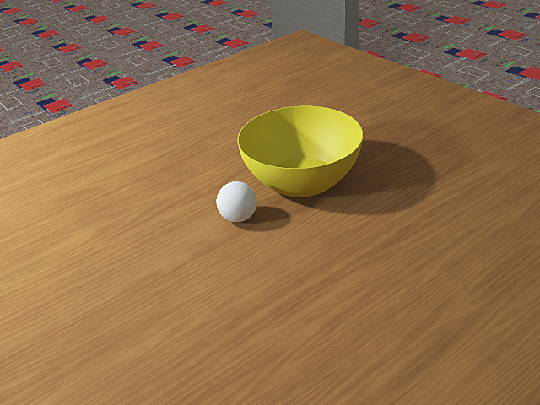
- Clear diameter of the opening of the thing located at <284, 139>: 181 millimetres
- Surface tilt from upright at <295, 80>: 90 degrees
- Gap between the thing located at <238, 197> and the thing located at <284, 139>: 21 millimetres
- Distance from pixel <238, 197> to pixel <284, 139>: 195 millimetres
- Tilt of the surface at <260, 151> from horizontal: 56 degrees
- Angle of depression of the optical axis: 36 degrees
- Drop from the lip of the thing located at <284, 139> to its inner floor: 74 millimetres
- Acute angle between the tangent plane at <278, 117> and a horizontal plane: 79 degrees
